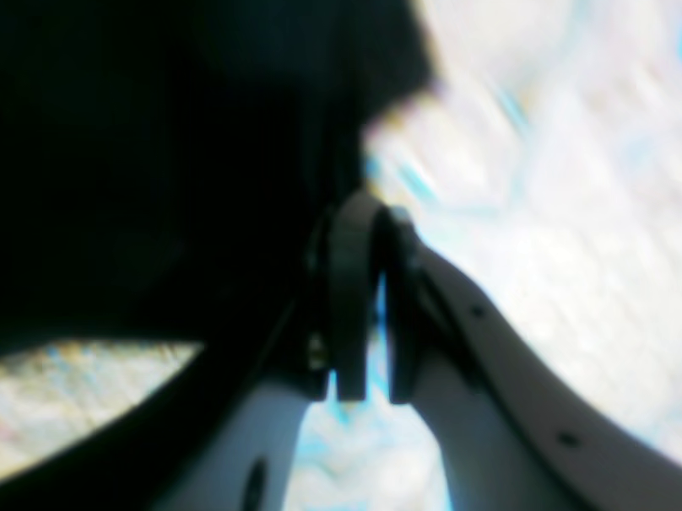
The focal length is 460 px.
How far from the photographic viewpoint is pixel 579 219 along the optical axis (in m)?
0.147

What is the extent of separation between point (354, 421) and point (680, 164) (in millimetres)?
142

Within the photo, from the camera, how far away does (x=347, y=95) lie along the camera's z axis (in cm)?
11.9

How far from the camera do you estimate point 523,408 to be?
59mm

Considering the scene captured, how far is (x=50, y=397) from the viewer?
152 millimetres

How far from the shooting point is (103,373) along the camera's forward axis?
0.147 m

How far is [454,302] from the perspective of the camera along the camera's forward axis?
8.1 centimetres

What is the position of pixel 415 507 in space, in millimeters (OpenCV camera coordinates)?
(33, 111, 199)

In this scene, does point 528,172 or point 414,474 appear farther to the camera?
point 414,474

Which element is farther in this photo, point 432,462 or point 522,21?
point 432,462

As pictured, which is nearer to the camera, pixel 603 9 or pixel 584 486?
pixel 584 486

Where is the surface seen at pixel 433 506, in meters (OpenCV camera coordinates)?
(0.041, 0.112, 0.201)

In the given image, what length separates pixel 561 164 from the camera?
0.453 ft

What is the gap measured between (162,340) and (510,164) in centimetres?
11.8

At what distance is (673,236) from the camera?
0.154m

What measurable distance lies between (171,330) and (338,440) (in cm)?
7.7

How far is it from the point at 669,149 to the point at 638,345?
78mm

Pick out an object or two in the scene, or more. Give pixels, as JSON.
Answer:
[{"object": "black cloth", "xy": [80, 131]}]
